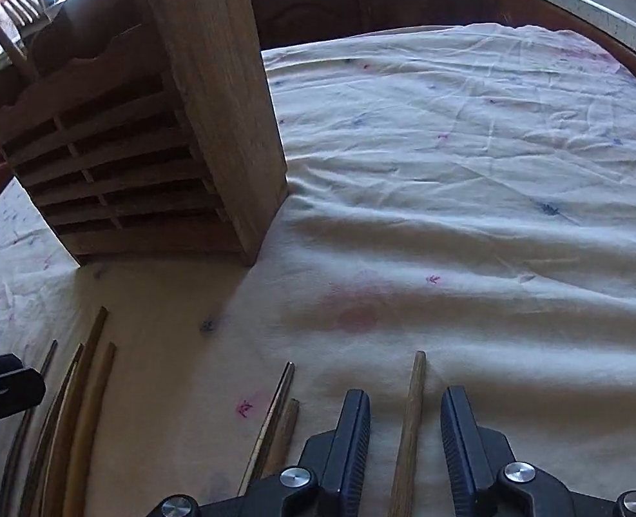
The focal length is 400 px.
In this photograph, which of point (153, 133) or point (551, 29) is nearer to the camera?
point (153, 133)

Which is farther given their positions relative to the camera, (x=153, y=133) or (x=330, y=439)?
(x=153, y=133)

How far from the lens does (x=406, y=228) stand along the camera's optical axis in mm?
174

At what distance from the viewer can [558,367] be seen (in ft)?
0.369

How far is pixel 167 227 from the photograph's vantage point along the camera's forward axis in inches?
7.10

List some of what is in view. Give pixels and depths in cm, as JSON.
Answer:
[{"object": "flowered cloth", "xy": [522, 192], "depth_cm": 17.7}, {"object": "single wooden chopstick", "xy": [402, 488], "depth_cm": 10.1}]

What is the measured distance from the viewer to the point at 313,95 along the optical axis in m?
0.310

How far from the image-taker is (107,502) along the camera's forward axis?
0.117 meters

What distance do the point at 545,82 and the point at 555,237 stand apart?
19.7 cm

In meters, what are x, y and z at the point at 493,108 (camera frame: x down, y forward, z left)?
(-0.107, 0.242, -0.116)

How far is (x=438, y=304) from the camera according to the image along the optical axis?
0.469 feet

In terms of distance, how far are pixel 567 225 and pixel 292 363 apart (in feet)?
0.442

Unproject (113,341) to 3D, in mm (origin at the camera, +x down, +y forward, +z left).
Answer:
(37, 173, 102)

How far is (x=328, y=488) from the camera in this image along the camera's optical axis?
0.073 metres

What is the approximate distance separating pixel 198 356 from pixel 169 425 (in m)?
0.031

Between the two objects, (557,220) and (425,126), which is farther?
(425,126)

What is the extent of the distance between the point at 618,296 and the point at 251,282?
156 mm

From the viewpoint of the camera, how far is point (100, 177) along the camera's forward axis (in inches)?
6.55
